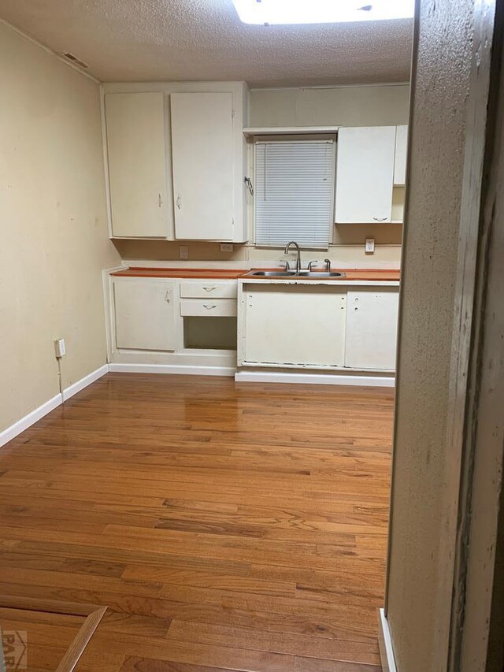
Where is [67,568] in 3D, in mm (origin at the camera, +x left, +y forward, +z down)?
(682, 1827, 857)

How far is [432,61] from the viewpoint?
3.09ft

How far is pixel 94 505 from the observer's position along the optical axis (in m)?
2.25

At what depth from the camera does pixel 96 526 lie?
6.84ft

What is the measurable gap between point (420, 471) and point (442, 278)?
0.40 meters

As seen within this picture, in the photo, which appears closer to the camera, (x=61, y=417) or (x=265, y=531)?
(x=265, y=531)

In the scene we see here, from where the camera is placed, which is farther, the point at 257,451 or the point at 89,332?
the point at 89,332

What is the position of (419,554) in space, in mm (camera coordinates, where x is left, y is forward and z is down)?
(-336, 995, 438)

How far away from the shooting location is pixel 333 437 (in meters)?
2.98

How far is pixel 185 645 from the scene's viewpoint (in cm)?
148

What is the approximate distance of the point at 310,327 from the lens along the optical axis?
12.8ft

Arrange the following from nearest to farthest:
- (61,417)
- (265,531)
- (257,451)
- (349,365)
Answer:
(265,531) < (257,451) < (61,417) < (349,365)

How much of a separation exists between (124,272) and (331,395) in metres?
2.08

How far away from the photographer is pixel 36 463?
2666 millimetres

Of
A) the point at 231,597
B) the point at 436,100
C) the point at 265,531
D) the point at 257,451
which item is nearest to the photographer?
the point at 436,100

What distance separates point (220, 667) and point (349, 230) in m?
3.60

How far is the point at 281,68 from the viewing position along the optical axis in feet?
12.2

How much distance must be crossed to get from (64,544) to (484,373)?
6.33ft

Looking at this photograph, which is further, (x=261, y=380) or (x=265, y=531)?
(x=261, y=380)

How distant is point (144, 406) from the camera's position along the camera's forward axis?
3.53 metres

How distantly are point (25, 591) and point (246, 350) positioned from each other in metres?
2.54

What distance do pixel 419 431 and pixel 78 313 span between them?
3266 mm

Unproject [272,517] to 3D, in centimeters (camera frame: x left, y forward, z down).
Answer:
(-9, 214, 79)
